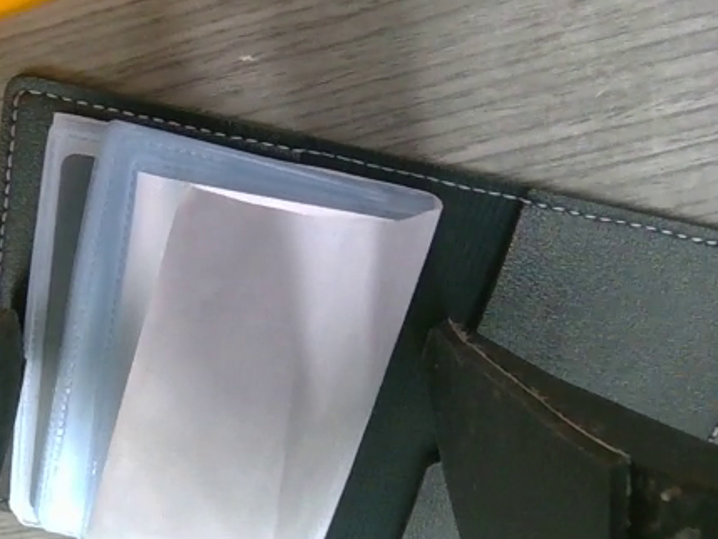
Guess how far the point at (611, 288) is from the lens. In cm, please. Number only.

15.7

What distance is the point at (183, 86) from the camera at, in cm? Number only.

13.5

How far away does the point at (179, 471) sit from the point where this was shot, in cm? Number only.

13.5

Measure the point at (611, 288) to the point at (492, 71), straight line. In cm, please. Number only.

5.2

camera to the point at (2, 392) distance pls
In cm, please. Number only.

12.8

